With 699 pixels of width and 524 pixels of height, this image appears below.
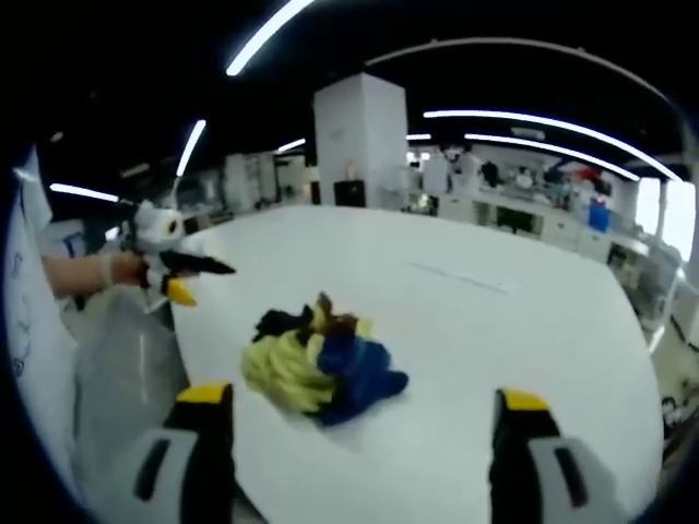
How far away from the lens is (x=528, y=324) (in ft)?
1.119

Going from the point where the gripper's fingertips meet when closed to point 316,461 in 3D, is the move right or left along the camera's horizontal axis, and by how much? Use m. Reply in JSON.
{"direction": "left", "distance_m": 0.056}

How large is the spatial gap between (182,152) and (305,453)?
18.477 feet

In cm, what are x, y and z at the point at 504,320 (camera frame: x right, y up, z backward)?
(26.9, -7.3, -36.3)

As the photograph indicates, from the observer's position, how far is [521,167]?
4.433 m

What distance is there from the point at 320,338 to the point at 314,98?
3.794 meters

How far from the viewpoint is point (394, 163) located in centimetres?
295.2

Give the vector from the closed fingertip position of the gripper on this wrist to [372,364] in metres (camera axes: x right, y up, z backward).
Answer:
(0.005, -0.044, -0.135)

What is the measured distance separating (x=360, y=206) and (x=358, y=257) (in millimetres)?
2349

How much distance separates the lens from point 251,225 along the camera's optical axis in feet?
4.130

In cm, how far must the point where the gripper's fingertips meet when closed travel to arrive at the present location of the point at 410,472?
14.2

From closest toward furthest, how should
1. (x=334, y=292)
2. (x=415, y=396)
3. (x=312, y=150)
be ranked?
(x=415, y=396) < (x=334, y=292) < (x=312, y=150)

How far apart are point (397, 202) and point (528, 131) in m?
4.594

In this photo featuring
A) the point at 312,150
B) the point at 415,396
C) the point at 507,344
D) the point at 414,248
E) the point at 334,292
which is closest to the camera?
the point at 415,396

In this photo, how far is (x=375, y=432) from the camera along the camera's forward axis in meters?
0.210

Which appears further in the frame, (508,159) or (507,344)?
(508,159)

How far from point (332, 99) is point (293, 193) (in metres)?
3.233

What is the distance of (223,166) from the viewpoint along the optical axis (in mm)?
4384

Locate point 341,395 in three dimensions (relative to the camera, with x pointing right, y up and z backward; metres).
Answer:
(-0.020, -0.125, -0.227)

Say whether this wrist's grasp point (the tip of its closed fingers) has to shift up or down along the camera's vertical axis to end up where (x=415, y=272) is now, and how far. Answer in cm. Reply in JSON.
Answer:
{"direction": "up", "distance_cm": 7.7}

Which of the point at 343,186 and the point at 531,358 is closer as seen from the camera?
the point at 531,358

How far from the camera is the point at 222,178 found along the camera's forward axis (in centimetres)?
447.7

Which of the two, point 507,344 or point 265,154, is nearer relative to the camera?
point 507,344

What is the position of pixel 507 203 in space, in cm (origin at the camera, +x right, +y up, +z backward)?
(159.3, 83.7, -199.8)

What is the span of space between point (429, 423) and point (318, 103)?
373.5 centimetres

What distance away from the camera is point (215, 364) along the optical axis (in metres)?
0.299

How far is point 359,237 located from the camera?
2.802 ft
